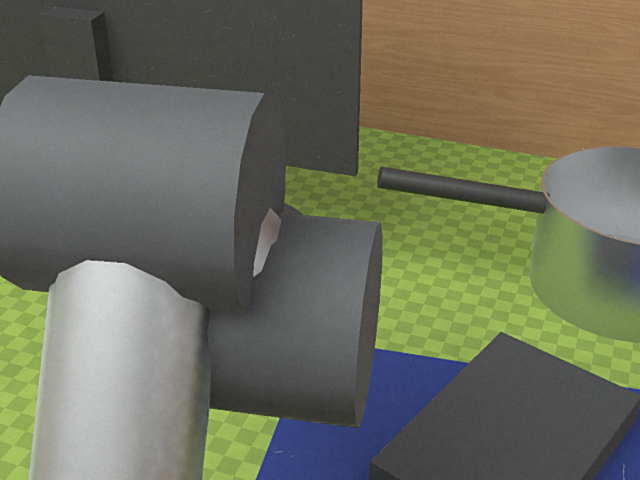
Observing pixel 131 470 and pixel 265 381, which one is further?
pixel 265 381

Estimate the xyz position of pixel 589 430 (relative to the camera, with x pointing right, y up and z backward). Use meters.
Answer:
(0.222, -0.157, -0.722)

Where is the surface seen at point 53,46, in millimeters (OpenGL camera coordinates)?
(-256, 186, -845)

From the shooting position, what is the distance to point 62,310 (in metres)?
0.387

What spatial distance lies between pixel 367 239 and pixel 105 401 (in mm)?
140

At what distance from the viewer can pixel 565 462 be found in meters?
0.693

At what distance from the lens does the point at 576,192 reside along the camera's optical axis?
981 mm

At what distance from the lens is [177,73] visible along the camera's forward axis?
0.850m

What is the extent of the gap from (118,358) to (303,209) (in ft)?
2.309

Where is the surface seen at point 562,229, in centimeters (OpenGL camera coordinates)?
(23.5, 1.0, -85.1)

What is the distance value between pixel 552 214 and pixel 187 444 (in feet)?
1.838

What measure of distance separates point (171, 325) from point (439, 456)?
1.238ft

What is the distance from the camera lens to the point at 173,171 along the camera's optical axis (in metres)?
0.364

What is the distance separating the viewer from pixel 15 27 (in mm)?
879

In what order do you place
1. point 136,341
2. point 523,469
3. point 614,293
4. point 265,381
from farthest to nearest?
1. point 614,293
2. point 523,469
3. point 265,381
4. point 136,341

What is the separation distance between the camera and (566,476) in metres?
0.682

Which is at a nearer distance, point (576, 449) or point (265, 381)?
point (265, 381)

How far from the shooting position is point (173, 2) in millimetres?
811

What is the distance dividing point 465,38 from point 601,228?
0.308 m

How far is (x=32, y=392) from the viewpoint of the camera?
80.5 cm

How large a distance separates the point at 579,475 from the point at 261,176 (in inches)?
16.53

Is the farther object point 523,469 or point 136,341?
point 523,469

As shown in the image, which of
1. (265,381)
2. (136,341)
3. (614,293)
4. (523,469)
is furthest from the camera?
(614,293)
